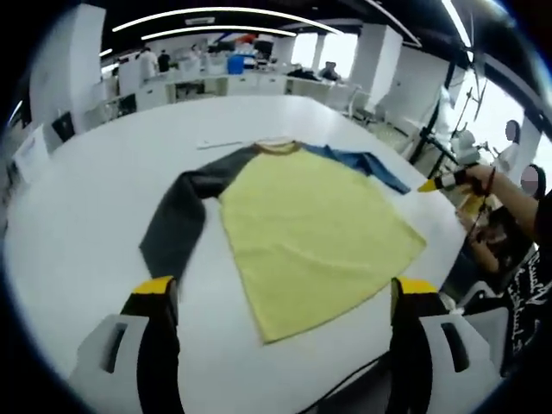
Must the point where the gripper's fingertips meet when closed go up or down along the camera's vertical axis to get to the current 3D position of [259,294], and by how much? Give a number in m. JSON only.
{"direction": "down", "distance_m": 0.067}

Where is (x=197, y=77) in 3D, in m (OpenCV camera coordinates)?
(-1.021, -1.502, 1.614)

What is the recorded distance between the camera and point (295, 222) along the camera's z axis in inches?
12.18

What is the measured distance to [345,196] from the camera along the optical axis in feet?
1.243

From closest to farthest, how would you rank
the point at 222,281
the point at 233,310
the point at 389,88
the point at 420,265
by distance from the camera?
1. the point at 233,310
2. the point at 222,281
3. the point at 420,265
4. the point at 389,88

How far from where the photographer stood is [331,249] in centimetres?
27.9

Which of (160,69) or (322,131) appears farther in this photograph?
(160,69)

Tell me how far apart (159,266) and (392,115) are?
5614 millimetres

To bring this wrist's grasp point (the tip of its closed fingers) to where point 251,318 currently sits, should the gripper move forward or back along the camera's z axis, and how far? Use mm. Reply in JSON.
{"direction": "forward", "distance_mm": 67}

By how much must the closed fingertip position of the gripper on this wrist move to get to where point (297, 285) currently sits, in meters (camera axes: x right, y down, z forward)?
(0.023, 0.061, 0.106)

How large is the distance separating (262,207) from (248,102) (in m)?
0.721

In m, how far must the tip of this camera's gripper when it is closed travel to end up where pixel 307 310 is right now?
0.125

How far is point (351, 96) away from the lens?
2.182 meters

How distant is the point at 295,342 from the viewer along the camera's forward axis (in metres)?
0.175

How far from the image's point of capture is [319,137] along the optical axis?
58.9cm

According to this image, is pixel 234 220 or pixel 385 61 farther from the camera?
pixel 385 61

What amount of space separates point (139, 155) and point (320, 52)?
20.476ft

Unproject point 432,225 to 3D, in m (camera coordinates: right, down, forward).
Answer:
(0.394, 0.058, 0.361)

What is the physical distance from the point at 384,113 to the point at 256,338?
3.674 meters

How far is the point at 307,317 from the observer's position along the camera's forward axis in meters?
0.199

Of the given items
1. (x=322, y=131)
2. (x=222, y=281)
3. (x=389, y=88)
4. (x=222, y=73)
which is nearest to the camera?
(x=222, y=281)

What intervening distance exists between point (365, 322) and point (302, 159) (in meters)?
0.390

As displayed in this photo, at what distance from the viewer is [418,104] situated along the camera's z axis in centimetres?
317.6

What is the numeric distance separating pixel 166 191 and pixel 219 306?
249mm

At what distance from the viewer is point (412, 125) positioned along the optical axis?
65.45 inches

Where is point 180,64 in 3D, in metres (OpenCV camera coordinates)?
(-1.165, -1.587, 1.378)

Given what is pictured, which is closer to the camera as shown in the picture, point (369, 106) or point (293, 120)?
point (293, 120)
